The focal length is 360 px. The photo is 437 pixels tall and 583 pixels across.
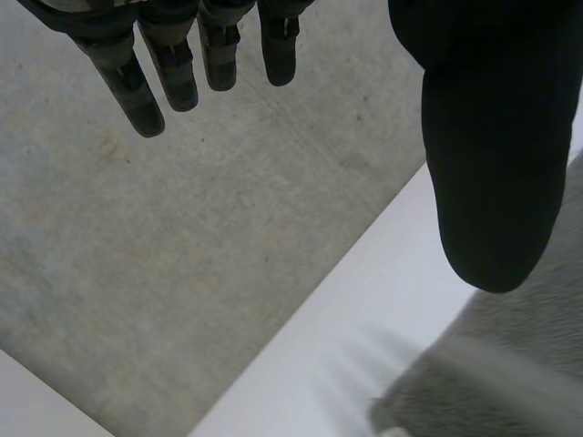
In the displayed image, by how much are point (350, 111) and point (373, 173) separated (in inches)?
4.82

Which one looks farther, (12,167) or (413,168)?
(413,168)

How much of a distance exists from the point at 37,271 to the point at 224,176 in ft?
1.042

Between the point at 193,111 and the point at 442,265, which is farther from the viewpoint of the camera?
the point at 193,111

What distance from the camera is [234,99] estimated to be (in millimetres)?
610

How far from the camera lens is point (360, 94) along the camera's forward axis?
0.664 meters

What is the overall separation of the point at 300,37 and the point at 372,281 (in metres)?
0.450

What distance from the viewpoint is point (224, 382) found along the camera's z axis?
0.594 m

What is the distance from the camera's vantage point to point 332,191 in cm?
64.7

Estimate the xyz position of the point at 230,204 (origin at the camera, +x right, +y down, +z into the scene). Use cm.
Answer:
(-10.4, -2.9, 60.4)

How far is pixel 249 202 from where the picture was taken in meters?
0.612

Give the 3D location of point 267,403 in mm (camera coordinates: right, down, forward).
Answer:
(-33, 242, 471)

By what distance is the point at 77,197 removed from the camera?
21.65 inches

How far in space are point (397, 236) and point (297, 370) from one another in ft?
0.792

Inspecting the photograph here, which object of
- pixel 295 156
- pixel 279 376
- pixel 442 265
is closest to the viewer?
pixel 442 265

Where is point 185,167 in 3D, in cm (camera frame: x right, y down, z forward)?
(-17.6, -9.0, 58.9)

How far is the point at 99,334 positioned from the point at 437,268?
50.3 centimetres

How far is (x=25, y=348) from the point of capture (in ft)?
1.736

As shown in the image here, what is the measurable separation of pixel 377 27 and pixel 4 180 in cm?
68.4

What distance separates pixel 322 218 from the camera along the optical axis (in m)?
0.641

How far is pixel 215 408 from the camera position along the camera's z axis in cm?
57.7

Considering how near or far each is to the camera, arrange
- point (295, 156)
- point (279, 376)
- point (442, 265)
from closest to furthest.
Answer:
point (442, 265)
point (279, 376)
point (295, 156)
